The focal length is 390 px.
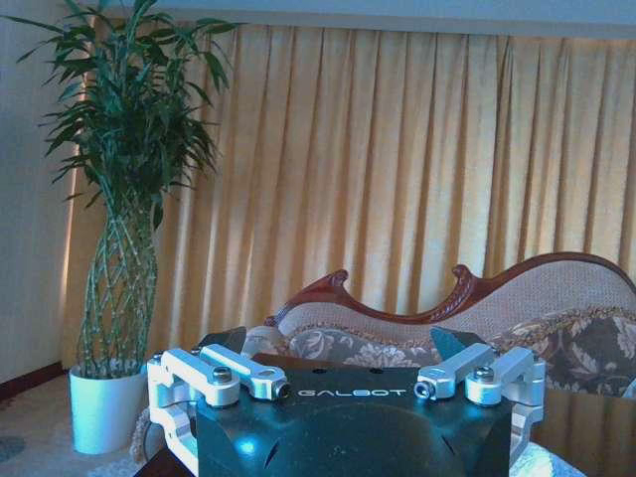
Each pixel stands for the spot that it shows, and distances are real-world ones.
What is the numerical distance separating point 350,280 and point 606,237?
1.534m

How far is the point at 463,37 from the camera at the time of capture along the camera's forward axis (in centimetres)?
235.6

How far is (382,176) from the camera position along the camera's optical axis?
2.390 meters

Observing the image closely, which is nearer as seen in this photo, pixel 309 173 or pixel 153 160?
pixel 153 160

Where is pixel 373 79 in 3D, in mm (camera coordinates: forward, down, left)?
(2406, -1013, -330)

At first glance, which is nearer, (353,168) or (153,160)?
(153,160)

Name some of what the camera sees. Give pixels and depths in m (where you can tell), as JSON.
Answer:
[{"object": "potted plant", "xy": [119, 248], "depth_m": 1.768}, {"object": "sofa", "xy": [477, 328]}]

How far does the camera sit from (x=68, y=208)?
2510 millimetres

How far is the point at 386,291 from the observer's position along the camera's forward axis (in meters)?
2.375

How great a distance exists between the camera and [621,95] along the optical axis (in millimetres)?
2301

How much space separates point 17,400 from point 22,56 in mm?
1851

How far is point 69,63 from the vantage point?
67.21 inches

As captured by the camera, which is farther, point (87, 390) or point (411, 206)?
point (411, 206)

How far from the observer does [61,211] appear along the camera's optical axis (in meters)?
2.456

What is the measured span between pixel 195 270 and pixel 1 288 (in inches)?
39.70

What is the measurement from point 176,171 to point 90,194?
964 mm

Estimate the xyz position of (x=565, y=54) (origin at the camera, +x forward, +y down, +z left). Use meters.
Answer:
(2.336, -1.138, -1.481)

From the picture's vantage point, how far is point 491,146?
230.1 cm
